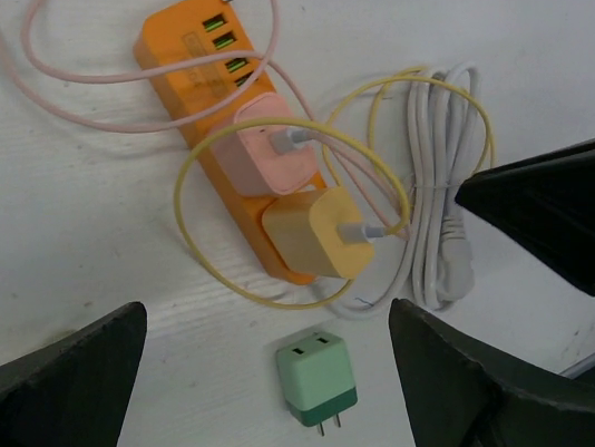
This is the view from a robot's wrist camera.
Question: Estimate the true distance between the point at (227, 332) and the point at (148, 80). Use cm. Answer in a sentence.
Answer: The distance separating the point at (227, 332) and the point at (148, 80) is roughly 14.8 centimeters.

Question: Estimate the true distance between the point at (566, 132) and the point at (438, 263). Use cm. Answer in a sentence.
Answer: The distance separating the point at (566, 132) and the point at (438, 263) is roughly 19.4 centimeters.

Question: Estimate the true distance between the point at (398, 215) and the point at (184, 36). Use cm. Answer in a sentence.
Answer: The distance separating the point at (398, 215) and the point at (184, 36) is roughly 18.3 centimeters.

Question: Compute the depth of the point at (398, 215) in camera coordinates. Use cm. Answer in a sentence.
Answer: The distance from the camera to the point at (398, 215) comes out to 31.1 centimeters.

Question: How far from the camera would you say the point at (227, 332) is in cm? Answer in a sentence.
Answer: The depth of the point at (227, 332) is 25.7 centimeters.

